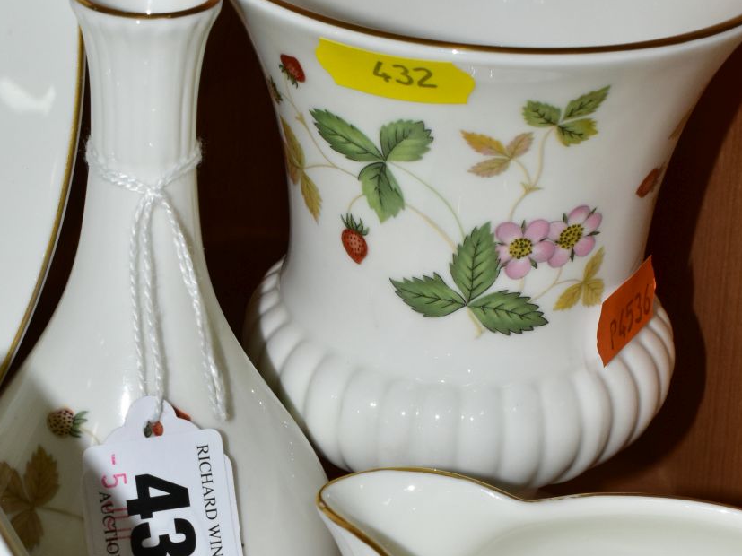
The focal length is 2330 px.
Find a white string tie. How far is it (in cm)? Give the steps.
Pixel: (147, 277)
Edge pixels: (91, 142), (221, 420)
Size in the image = √((221 - 91)² + (420 - 142)²) = 307 px
Actual size ≈ 4.8 cm
Depth = focal length × actual size / size in the image = 2330 × 4.8 / 307 = 36.4 cm
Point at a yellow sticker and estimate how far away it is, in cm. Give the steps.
Pixel: (396, 75)
Edge pixels: (318, 58), (469, 91)
Size in the image = √((469 - 318)² + (91 - 58)²) = 155 px
Actual size ≈ 2.4 cm
Depth = focal length × actual size / size in the image = 2330 × 2.4 / 155 = 36.1 cm
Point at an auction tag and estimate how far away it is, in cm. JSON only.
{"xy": [163, 533], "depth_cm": 37.2}
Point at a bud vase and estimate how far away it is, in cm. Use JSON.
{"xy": [190, 384], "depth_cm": 37.2}
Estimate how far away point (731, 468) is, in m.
0.455
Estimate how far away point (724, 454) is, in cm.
45.8
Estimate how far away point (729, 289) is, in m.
0.445
